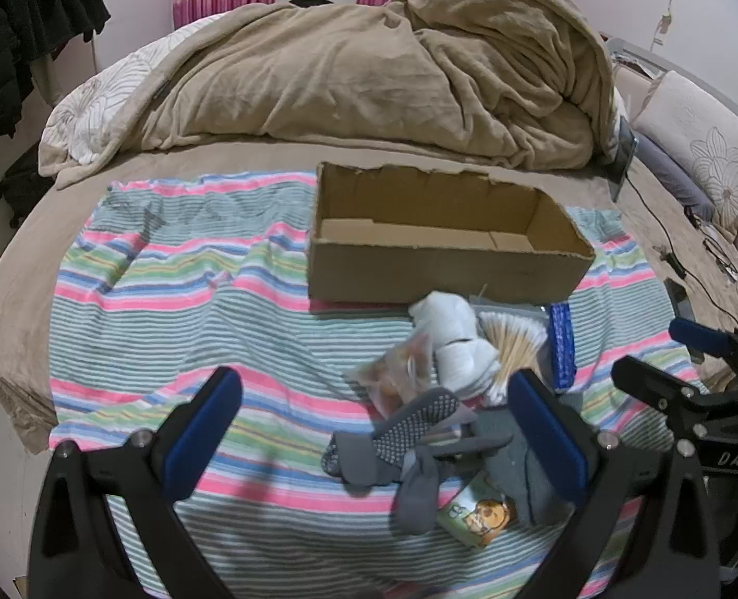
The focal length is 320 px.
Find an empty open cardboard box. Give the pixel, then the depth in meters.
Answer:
[442, 236], 0.339 meters

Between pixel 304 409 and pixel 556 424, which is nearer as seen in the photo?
pixel 556 424

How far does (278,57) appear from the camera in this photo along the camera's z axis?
41.3 cm

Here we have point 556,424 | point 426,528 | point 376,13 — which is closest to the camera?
point 556,424

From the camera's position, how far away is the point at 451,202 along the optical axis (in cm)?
32.5

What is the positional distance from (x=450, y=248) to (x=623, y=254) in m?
0.37

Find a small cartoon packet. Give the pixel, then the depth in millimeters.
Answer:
(484, 515), 179 millimeters

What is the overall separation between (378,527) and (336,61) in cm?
58.8

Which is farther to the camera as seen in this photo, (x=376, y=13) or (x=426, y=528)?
(x=376, y=13)

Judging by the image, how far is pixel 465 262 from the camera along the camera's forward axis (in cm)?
23.1

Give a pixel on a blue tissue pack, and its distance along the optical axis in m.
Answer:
(562,346), 0.225 m

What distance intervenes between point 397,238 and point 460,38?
1.418 feet

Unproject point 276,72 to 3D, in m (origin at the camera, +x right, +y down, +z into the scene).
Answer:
(-0.150, -0.360, 0.402)

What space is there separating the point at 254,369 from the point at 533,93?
605 millimetres

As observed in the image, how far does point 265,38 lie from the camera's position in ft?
1.46

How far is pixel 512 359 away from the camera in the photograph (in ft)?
0.77

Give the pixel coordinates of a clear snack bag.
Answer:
[400,367]

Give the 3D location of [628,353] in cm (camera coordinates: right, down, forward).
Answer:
(29.4, 6.6, 27.2)

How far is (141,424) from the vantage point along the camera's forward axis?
164mm

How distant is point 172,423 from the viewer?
0.07 meters

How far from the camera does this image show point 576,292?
0.30 metres

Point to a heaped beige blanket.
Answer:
(374, 75)
